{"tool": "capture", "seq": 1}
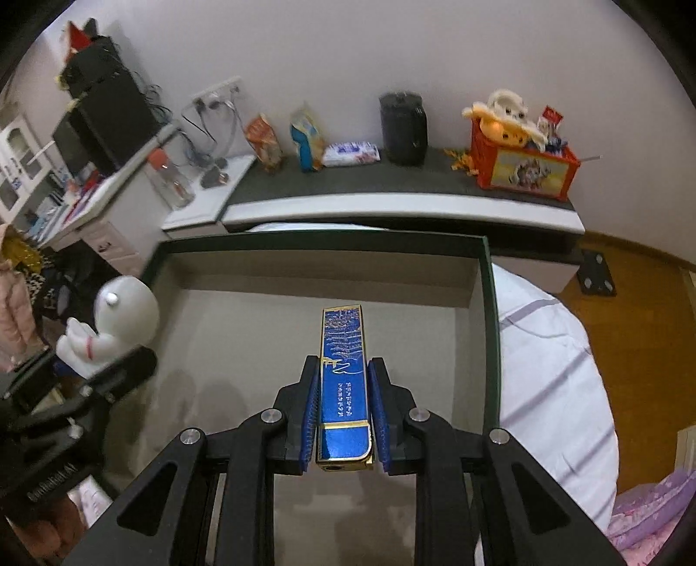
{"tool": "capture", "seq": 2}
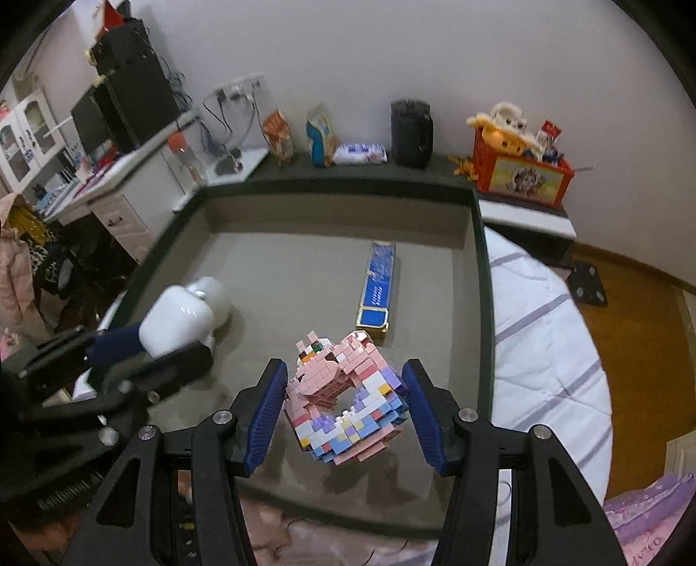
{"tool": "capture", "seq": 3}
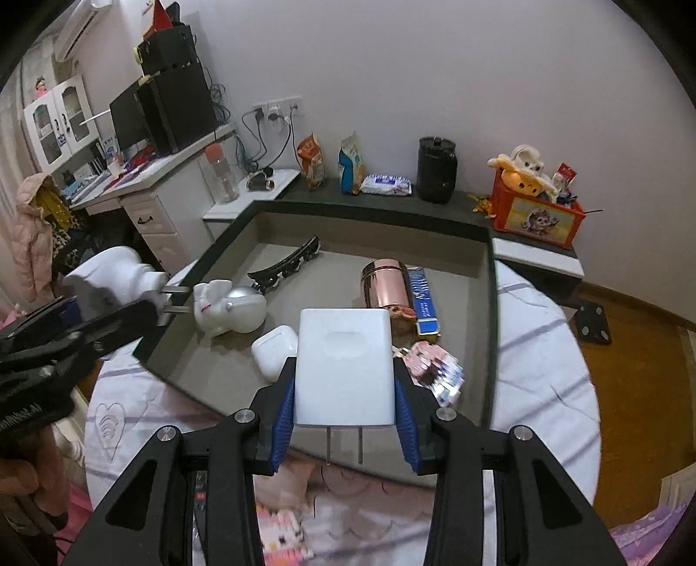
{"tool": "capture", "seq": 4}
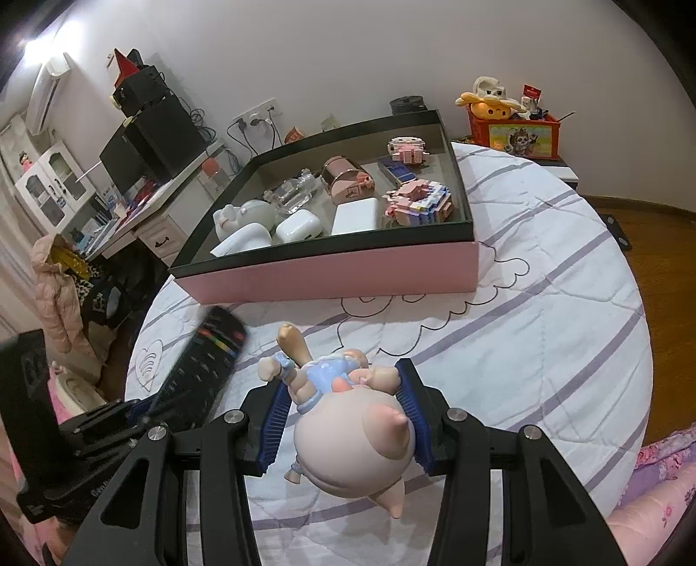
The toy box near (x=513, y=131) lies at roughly 63.4 centimetres from the camera.
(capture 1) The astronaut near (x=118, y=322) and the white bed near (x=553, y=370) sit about 26.4 centimetres from each other.
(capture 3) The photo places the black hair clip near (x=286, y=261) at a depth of 28.3 centimetres.
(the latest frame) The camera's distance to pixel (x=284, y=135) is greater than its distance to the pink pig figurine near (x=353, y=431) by 97.7 centimetres.
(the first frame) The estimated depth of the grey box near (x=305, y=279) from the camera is 20.9 centimetres.
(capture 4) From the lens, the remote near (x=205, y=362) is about 17.8 centimetres away.
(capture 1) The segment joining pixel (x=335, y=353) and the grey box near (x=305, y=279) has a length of 10.5 centimetres.
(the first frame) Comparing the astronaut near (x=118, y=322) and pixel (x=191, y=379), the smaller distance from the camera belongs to the astronaut near (x=118, y=322).
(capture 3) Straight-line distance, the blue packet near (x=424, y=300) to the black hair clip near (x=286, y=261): 14.8 centimetres.
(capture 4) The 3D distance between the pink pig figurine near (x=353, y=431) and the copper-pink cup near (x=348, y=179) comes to 22.2 centimetres.
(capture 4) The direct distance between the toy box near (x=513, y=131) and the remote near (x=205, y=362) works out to 101.8 centimetres.
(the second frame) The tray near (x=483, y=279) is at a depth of 14.7 centimetres.
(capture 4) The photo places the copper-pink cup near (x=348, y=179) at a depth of 23.7 centimetres.
